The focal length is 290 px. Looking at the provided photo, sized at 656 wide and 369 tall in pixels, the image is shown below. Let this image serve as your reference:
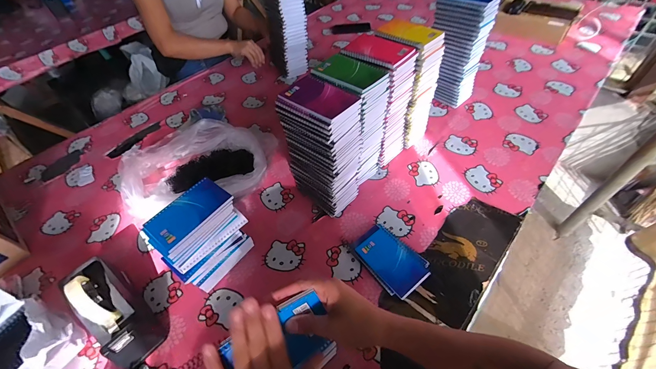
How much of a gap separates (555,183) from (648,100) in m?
0.63

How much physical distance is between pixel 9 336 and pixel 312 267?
579 mm

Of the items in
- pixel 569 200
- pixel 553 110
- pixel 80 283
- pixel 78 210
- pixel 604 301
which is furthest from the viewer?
pixel 569 200

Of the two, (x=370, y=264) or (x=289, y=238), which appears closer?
(x=370, y=264)

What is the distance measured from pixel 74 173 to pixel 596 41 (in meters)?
1.91

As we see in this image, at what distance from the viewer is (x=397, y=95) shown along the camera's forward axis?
0.62 m

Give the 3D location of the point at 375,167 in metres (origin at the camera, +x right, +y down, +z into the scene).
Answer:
(0.124, -0.045, 0.749)

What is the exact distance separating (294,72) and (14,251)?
36.95 inches

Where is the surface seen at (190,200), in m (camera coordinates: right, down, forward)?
(-0.240, 0.028, 0.501)

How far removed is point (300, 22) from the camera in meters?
0.99

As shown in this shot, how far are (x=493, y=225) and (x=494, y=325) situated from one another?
972mm

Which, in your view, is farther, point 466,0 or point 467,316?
point 466,0

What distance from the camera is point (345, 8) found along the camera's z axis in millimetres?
1511

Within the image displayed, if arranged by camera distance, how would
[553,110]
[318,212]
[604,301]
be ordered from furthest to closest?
[604,301]
[553,110]
[318,212]

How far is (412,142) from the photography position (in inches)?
31.75

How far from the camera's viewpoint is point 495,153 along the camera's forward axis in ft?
2.53

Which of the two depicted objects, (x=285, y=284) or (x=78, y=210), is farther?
(x=78, y=210)

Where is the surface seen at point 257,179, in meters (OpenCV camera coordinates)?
(-0.168, -0.012, 0.684)

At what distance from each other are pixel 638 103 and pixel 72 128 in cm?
370.8

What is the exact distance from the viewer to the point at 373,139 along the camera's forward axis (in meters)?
0.65

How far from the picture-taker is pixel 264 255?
63.5cm

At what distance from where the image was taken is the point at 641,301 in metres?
1.30

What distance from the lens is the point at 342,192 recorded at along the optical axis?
2.123 ft
